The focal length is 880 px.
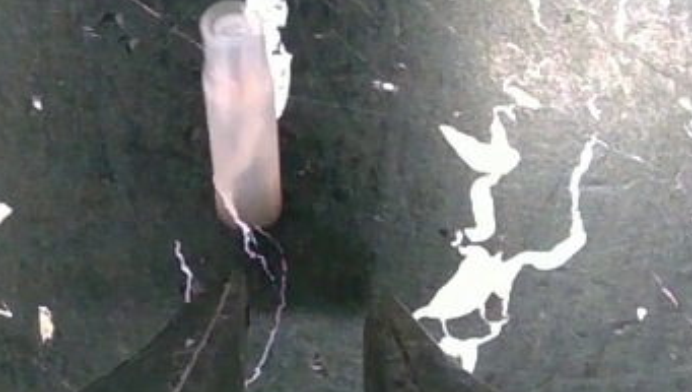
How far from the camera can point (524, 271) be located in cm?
15.3

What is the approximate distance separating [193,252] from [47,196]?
26 millimetres

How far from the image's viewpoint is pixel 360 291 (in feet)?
0.508

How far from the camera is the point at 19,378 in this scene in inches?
6.52

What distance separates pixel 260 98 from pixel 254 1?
0.015 meters

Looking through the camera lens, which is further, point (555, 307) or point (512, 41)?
point (555, 307)

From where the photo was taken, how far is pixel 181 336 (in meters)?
0.119

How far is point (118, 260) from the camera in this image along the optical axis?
0.500ft

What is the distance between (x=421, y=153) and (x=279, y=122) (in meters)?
0.023

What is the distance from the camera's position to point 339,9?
0.427 ft

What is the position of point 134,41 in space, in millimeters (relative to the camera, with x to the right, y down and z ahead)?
(-32, -23, 133)

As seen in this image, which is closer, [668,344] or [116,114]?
[116,114]

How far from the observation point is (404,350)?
0.370 feet

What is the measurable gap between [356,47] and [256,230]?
3.7 centimetres

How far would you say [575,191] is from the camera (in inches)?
5.71

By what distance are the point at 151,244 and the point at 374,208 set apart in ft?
0.128

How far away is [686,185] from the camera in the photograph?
144 millimetres

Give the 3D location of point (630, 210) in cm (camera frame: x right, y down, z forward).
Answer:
(4.7, 0.2, 14.7)

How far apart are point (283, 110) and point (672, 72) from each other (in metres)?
0.060

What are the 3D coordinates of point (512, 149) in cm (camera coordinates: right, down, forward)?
(2.6, -0.7, 14.1)

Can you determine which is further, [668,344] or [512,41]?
[668,344]
